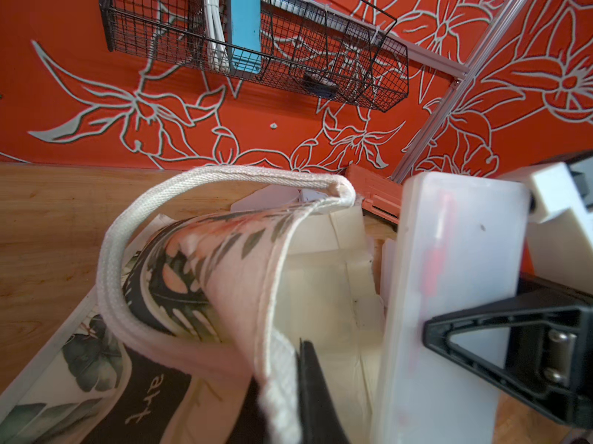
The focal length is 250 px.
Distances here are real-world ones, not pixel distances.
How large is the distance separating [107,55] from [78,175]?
0.762 ft

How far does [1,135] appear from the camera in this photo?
0.442 meters

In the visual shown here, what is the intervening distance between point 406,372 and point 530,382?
0.072m

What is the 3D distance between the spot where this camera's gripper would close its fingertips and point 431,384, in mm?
109

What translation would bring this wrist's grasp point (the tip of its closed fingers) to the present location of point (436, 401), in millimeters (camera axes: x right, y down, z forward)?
(86, 50, 56)

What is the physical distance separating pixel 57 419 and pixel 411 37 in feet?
2.953

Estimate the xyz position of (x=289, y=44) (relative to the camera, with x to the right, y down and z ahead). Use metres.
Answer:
(-0.017, -0.354, 0.519)

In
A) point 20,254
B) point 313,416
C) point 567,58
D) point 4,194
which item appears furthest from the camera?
point 567,58

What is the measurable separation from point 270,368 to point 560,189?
17.8 centimetres

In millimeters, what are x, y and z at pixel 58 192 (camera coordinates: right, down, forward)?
(-458, -54, 450)

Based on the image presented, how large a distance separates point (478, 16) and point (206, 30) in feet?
2.359

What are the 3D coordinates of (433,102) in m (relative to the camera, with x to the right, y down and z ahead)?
(0.438, -0.364, 0.821)

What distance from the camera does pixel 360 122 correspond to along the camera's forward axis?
76.2cm

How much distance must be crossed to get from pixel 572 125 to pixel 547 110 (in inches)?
2.44

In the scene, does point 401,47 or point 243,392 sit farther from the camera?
point 401,47

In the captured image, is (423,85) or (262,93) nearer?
(262,93)

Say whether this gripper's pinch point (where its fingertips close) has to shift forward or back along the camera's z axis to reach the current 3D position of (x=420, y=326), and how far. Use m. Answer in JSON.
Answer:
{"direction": "forward", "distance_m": 0.053}

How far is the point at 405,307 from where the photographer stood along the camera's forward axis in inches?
5.81

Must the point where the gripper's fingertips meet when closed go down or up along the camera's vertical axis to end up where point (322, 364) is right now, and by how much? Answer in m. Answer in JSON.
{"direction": "down", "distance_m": 0.033}

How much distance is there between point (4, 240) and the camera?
1.186 ft

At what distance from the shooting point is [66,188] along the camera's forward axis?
46.2cm

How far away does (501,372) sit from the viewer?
151 mm

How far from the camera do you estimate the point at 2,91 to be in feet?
1.322

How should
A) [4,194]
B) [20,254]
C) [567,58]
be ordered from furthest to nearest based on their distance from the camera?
[567,58], [4,194], [20,254]

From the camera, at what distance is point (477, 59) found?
733 millimetres

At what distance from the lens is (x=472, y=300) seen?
0.151 meters
